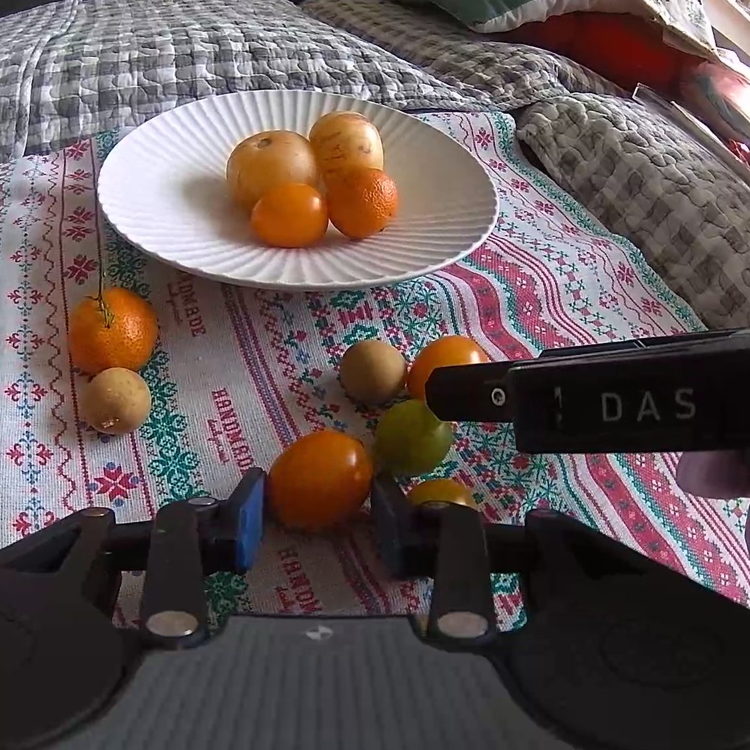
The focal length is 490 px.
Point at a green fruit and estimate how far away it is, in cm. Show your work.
Location: (412, 441)
Edge pixels: (382, 417), (438, 464)
Span in the image = √((438 − 382)² + (464 − 417)²) = 73 px
True span ≈ 2.6 cm
Depth = focal length × true span ÷ span in the image = 490 × 2.6 ÷ 73 = 17.5 cm
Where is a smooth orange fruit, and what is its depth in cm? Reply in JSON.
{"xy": [114, 331], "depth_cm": 17.8}
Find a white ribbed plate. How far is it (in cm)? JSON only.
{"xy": [162, 185], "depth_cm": 24.7}
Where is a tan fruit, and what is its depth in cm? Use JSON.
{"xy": [272, 158], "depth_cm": 24.0}
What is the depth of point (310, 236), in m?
0.237
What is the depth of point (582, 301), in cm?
25.7
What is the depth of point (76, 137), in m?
0.303
